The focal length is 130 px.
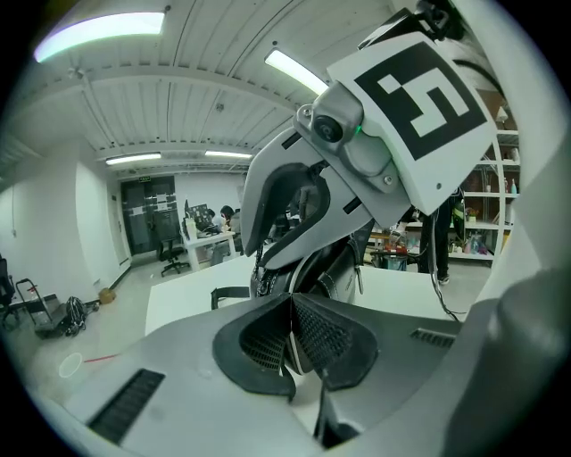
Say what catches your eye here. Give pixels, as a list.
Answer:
- bag (335, 267)

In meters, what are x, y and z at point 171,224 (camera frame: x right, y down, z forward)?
(-3.686, -0.128, 3.471)

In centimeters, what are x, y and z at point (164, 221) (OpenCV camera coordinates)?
(-387.5, -21.0, 333.5)

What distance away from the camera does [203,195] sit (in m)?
3.904

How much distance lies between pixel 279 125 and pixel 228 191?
2827mm

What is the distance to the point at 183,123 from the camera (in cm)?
176.2

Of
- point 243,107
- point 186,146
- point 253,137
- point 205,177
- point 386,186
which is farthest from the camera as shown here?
point 205,177

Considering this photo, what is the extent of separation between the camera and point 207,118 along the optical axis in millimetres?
1866

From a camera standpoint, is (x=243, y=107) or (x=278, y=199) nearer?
(x=278, y=199)

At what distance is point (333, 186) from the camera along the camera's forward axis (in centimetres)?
10.6

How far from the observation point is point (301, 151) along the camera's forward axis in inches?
4.15

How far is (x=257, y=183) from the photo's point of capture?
0.114 metres

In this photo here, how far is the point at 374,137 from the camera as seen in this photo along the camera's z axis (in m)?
0.094

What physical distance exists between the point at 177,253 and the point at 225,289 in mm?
3058

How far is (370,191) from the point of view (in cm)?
10.1

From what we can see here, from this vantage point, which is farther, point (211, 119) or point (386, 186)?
point (211, 119)

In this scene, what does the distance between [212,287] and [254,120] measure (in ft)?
10.210

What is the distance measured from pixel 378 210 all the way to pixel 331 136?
0.242 ft
